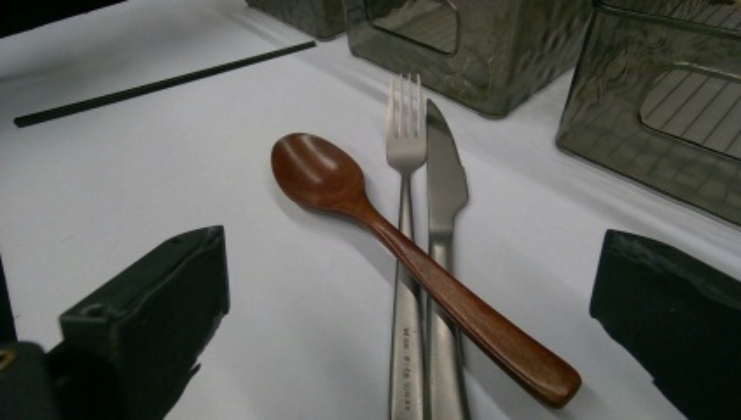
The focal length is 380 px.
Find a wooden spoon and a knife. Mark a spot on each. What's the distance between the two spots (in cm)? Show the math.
Wooden spoon: at (317, 174), depth ≈ 19.3 cm
Knife: at (446, 398), depth ≈ 13.0 cm
Difference across the image ≈ 9.8 cm
Depth difference = 19.3 − 13.0 = 6.3 cm
Total distance = √(difference across the image² + depth difference²) = √(9.8² + 6.3²) = 11.7 cm
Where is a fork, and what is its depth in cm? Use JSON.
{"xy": [404, 123], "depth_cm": 24.1}
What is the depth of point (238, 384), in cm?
14.5
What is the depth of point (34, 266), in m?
0.197
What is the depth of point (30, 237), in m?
0.212
